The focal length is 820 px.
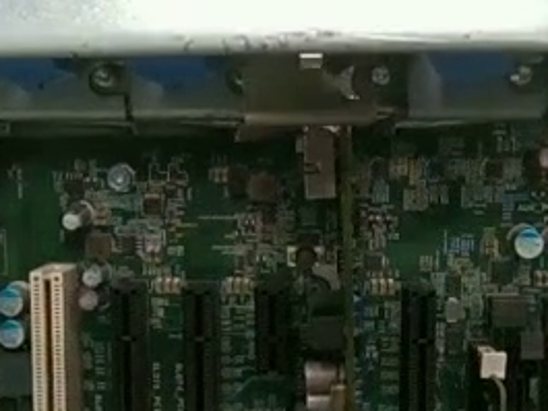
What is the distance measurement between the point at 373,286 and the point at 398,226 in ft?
0.060

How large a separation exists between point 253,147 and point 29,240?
0.070 m

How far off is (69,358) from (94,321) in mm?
14

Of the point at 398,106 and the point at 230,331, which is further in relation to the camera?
the point at 230,331

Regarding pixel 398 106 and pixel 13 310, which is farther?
pixel 13 310

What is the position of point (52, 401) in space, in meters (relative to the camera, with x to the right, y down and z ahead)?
(-0.061, 0.054, 0.227)

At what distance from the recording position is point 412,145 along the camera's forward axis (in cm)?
22.8

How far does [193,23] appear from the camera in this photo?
8.0 cm

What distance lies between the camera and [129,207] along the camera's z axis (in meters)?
0.234

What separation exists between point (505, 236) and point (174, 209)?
94 millimetres

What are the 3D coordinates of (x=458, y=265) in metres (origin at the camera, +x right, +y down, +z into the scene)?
(0.052, 0.017, 0.229)

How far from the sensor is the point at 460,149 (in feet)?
0.744

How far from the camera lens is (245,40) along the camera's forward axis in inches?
3.15

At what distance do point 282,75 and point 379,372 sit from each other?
0.445 feet

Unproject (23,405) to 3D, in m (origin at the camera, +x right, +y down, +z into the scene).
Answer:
(-0.073, 0.059, 0.240)

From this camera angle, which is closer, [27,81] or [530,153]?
[27,81]

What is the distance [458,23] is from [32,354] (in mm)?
179

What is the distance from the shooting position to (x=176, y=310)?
23.5 centimetres

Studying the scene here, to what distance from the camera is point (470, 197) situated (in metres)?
0.227

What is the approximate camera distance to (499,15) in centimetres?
7.8

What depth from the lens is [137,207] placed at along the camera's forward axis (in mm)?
234
